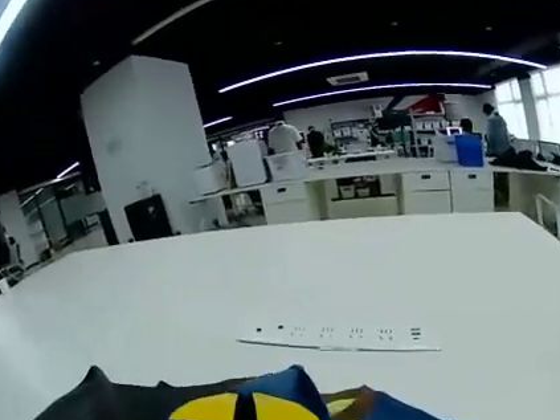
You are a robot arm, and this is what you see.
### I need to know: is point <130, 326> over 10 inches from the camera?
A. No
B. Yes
B

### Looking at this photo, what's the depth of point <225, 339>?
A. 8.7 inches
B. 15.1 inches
B

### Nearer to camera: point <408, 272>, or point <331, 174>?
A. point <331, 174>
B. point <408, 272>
B

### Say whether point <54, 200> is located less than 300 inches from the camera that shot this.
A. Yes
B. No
A

